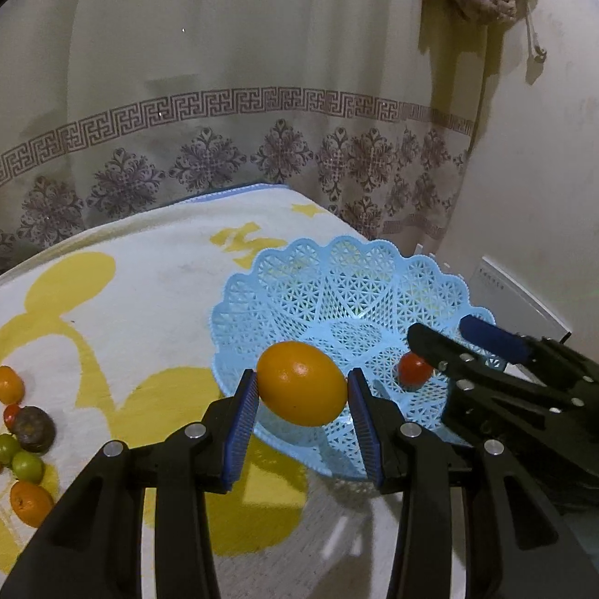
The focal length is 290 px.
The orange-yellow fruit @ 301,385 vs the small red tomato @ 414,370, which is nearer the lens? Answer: the orange-yellow fruit
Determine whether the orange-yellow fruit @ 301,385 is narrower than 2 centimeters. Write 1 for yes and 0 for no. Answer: 0
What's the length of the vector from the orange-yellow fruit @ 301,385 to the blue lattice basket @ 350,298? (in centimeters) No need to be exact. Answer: around 17 centimeters
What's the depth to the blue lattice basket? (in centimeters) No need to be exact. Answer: around 27 centimeters
